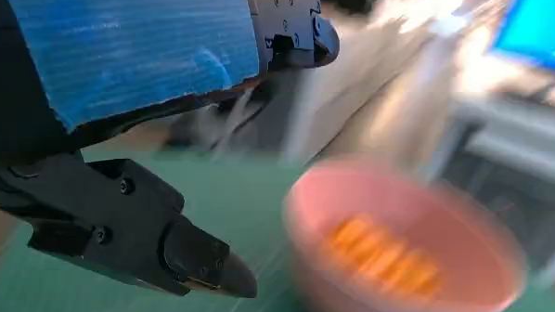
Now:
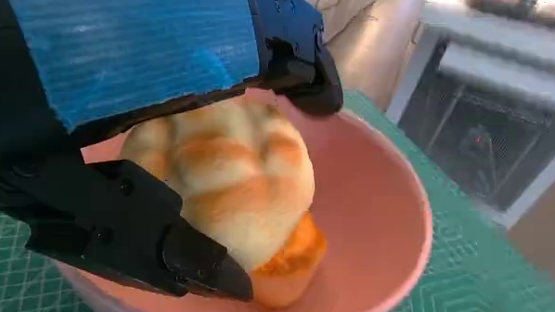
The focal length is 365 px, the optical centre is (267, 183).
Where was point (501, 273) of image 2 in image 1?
out of view
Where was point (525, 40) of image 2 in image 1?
[549, 129]
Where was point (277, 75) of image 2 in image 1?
on the gripper
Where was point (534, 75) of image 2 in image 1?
out of view
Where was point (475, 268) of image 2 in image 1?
out of view
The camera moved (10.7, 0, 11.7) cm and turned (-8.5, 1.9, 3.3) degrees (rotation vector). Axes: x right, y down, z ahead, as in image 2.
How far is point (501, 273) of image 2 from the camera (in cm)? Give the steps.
In image 1: out of view, so can't triangulate
Depth by eye: about 31.6 cm
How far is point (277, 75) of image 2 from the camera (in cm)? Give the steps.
In image 1: it moves with the camera, so can't triangulate
Depth by eye: about 12.2 cm
